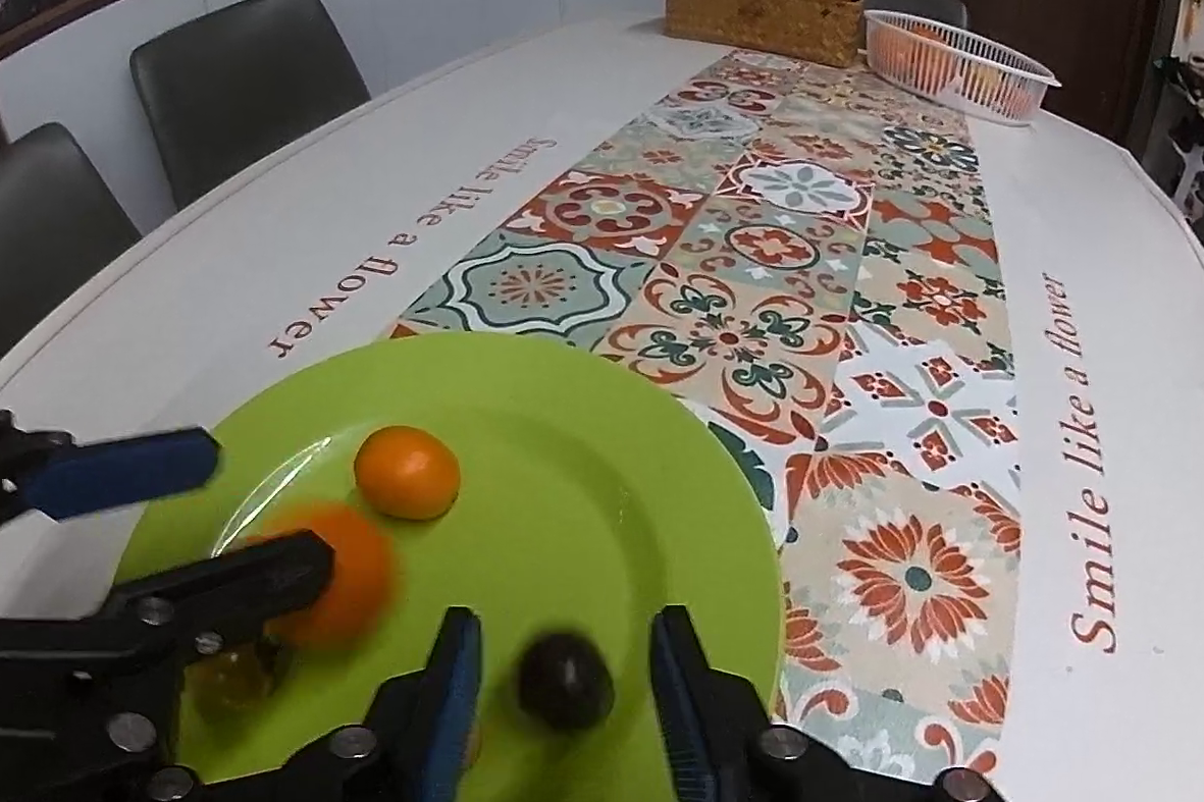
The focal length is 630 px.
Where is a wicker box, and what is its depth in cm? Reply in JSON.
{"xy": [791, 17], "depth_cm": 59.8}
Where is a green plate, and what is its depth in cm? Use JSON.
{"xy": [598, 510], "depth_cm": 20.5}
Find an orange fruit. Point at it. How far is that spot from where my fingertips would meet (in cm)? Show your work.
Where the fingertips would meet: pixel (571, 628), depth ~ 12.9 cm
Orange fruit: pixel (406, 473), depth ~ 19.4 cm
Forward = object depth - fingertip depth = 19.4 - 12.9 = 6.5 cm
Right of the fingertips ~ -5.2 cm
Down from the fingertips ~ -3.1 cm
Distance = sqrt(forward**2 + right**2 + down**2) = sqrt(6.5**2 + (-5.2)**2 + (-3.1)**2) = 8.9 cm
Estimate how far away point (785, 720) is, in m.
0.162
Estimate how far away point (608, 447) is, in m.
0.213
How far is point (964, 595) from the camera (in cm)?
18.2
